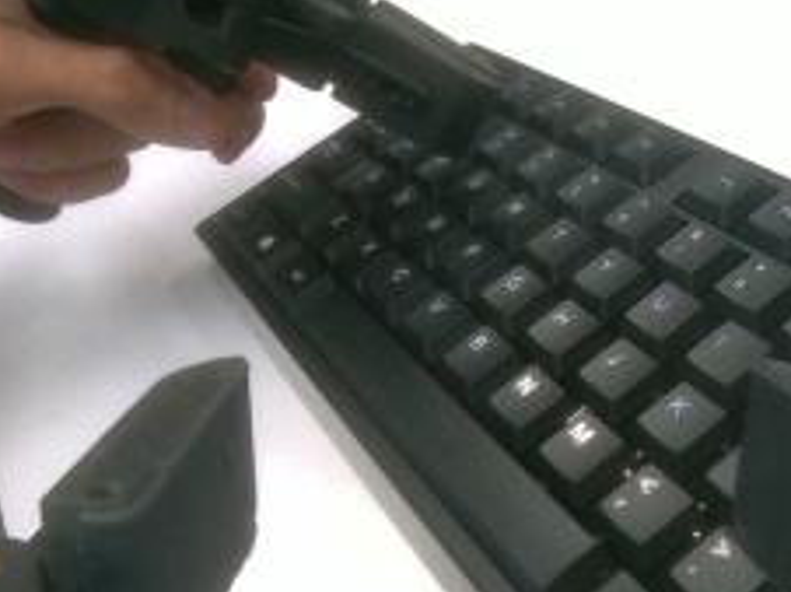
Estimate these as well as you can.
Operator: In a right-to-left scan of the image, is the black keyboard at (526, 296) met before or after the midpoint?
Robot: before
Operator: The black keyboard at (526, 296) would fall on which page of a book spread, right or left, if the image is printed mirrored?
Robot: left
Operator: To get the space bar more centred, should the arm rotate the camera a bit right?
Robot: yes
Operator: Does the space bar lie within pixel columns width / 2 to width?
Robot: yes
